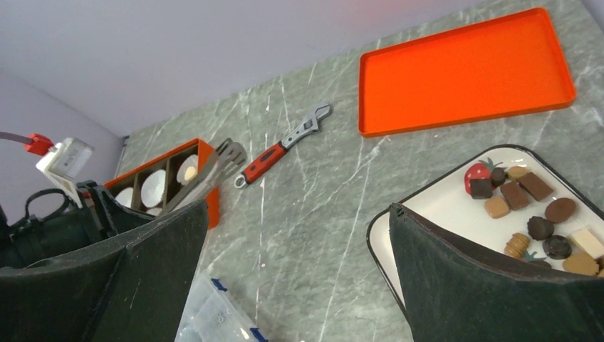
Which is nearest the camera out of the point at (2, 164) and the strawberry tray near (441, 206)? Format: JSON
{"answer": "strawberry tray near (441, 206)"}
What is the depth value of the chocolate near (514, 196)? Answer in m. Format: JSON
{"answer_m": 0.41}
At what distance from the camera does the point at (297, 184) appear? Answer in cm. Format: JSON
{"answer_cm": 59}
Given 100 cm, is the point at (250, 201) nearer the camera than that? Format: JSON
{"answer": true}
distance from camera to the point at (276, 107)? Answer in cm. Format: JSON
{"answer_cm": 71}
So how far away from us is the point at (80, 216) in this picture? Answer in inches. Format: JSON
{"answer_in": 13}
